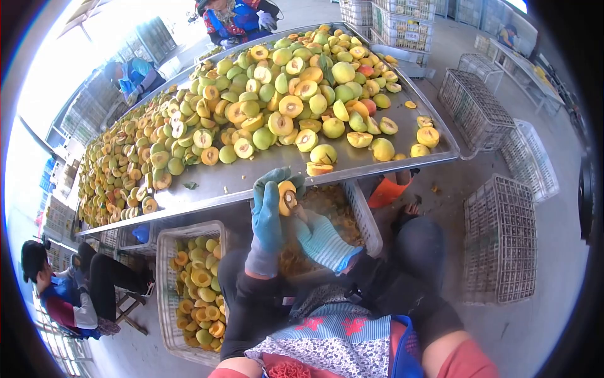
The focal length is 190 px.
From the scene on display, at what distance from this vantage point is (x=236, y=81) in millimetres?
529

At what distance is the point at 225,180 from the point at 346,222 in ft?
1.393

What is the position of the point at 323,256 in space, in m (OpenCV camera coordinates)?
(0.038, 0.098, 0.301)

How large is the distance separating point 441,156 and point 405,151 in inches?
5.52

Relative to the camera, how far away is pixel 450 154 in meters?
0.356

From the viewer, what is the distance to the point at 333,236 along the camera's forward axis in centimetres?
31.7

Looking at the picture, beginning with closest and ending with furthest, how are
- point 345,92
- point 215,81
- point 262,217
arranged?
point 262,217, point 345,92, point 215,81

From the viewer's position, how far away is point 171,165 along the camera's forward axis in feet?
1.723

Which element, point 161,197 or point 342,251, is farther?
point 161,197

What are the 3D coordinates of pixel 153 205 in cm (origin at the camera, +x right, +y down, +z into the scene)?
(-49.2, 3.3, 51.1)

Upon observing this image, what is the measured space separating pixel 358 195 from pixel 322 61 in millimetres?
425

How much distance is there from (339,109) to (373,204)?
0.436 meters

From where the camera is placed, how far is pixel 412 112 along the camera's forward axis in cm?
49.4

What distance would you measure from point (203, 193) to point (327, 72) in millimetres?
510

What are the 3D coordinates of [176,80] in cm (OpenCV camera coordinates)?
(-91.2, -84.7, 101.2)

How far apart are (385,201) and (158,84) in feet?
6.654

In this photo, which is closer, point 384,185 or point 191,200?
point 191,200

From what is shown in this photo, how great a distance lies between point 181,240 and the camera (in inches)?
28.19

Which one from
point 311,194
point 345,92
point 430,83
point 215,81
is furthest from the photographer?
point 430,83

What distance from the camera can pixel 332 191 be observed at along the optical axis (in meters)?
0.830

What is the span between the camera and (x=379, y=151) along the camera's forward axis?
1.400 feet

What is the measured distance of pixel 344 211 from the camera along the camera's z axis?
0.724 meters

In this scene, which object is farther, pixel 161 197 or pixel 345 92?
pixel 161 197
